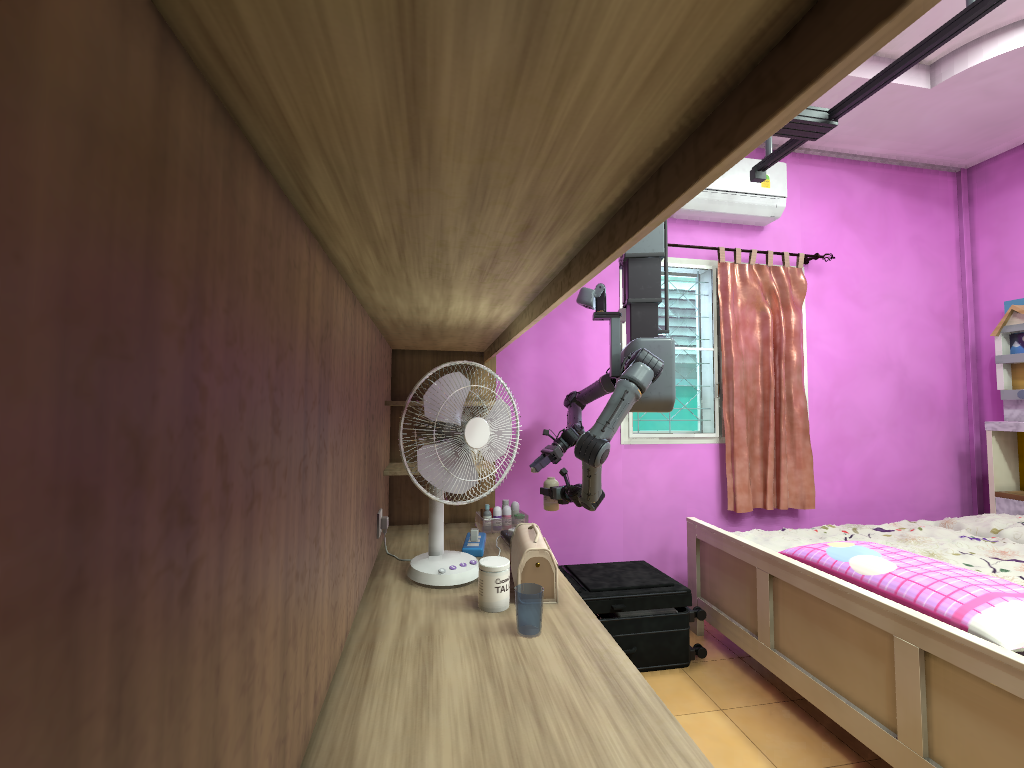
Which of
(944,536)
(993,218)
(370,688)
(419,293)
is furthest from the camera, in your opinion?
(993,218)

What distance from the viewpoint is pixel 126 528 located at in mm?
260

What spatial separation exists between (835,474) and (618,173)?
10.354 feet

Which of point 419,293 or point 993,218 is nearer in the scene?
point 419,293

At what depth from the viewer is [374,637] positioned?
98.0 centimetres

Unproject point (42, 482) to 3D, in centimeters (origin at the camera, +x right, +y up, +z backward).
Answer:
(-21.7, -4.6, -20.3)

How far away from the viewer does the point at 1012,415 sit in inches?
107.96

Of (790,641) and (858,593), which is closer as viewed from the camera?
(858,593)

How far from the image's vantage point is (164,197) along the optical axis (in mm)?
292

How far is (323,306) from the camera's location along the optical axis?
720 millimetres

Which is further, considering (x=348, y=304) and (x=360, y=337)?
(x=360, y=337)

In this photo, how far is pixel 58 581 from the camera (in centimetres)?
21.3

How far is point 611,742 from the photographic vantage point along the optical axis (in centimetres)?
67.6

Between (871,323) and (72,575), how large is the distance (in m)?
3.79

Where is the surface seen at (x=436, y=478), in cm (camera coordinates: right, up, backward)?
(-21.1, -26.4, -123.0)

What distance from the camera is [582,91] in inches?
13.80

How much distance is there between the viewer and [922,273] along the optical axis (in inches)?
118.95

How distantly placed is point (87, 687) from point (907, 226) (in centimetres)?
423.4

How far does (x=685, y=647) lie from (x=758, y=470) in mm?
1167

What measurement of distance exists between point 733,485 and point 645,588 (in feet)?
3.13

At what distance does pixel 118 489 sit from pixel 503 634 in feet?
3.02

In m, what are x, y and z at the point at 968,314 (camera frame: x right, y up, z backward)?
(3.150, 0.480, -3.037)

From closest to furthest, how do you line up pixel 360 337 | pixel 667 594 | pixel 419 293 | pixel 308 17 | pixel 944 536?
pixel 308 17
pixel 419 293
pixel 360 337
pixel 667 594
pixel 944 536
